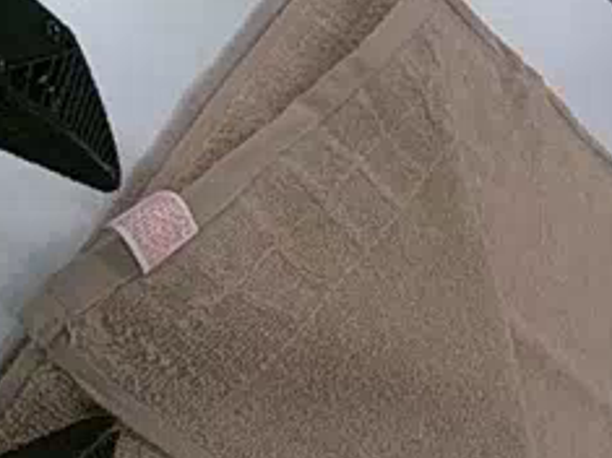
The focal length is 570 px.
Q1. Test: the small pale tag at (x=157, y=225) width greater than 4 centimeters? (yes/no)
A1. no

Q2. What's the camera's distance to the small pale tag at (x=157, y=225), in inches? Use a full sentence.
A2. The z-distance from the camera to the small pale tag at (x=157, y=225) is 8.3 inches.

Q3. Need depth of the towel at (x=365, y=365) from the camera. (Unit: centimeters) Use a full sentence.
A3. The towel at (x=365, y=365) is at a depth of 25.5 centimeters.

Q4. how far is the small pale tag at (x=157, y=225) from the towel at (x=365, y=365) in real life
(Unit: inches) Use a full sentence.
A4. distance from the towel at (x=365, y=365) to the small pale tag at (x=157, y=225) is roughly 4.3 inches

